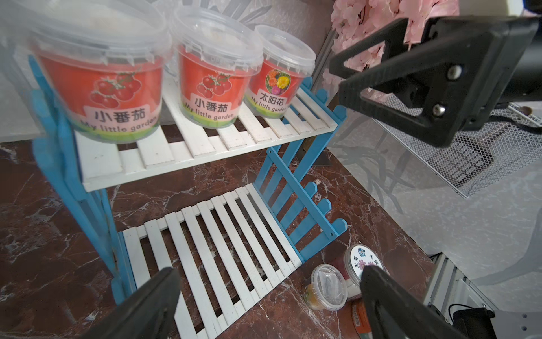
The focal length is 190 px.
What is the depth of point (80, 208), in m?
0.121
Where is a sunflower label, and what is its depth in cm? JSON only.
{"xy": [273, 85], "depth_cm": 18.8}
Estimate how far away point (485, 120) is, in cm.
13.4
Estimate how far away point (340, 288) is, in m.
0.352
